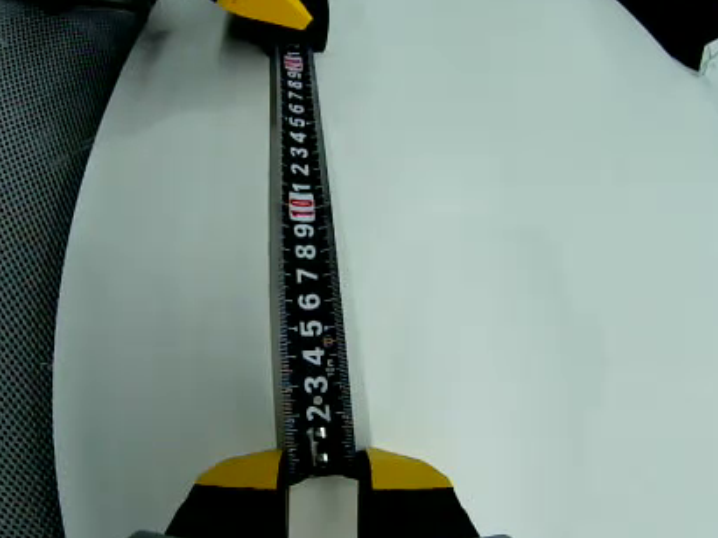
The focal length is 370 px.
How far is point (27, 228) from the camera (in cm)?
16.3
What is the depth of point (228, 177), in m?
0.171
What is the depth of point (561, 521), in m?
0.110
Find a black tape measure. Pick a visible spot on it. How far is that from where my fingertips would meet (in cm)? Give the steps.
Where the fingertips would meet: pixel (334, 435), depth ≈ 12.5 cm
Black tape measure: pixel (317, 433), depth ≈ 10.9 cm
Ahead = object depth - fingertip depth = 10.9 - 12.5 = -1.6 cm
Right of the fingertips ≈ -0.6 cm
Down from the fingertips ≈ -0.9 cm
Total distance = √(ahead² + right² + down²) = √((-1.6)² + (-0.6)² + (-0.9)²) = 1.9 cm
